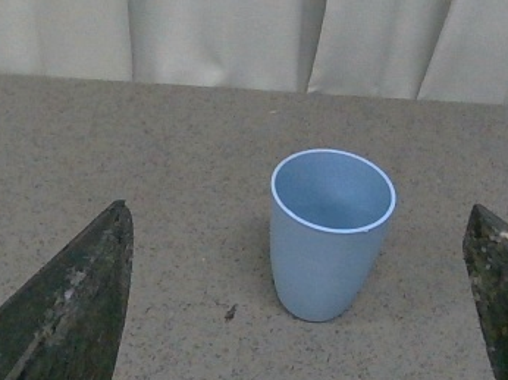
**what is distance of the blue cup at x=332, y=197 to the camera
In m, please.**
about 0.423 m

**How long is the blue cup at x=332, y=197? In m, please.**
about 0.115 m

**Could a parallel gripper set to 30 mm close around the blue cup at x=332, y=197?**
no

